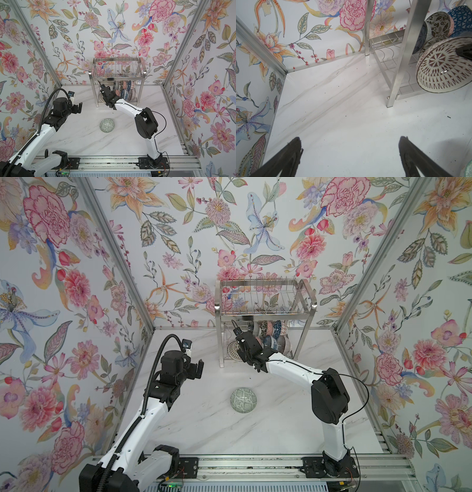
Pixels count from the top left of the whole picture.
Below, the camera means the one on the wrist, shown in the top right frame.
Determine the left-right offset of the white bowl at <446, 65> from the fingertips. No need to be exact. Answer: 219 mm right.
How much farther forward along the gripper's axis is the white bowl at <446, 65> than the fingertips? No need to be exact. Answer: 155 mm.
